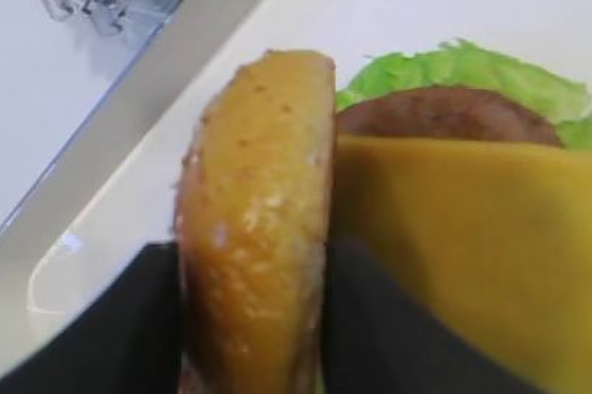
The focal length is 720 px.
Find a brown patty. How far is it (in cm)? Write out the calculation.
Location: (440, 113)
Endpoints: (349, 107), (544, 119)
Size in pixels = √((544 − 349)² + (119 − 107)²) = 195 px
Real size ≈ 4.8 cm
Depth = focal length × real size / size in pixels = 720 × 4.8 / 195 = 17.7 cm
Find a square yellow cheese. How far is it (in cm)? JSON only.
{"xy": [491, 254], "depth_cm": 16.2}
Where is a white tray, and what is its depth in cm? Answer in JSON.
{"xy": [24, 292], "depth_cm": 35.1}
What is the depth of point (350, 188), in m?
0.186
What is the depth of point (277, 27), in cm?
27.8
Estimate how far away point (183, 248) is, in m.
0.117
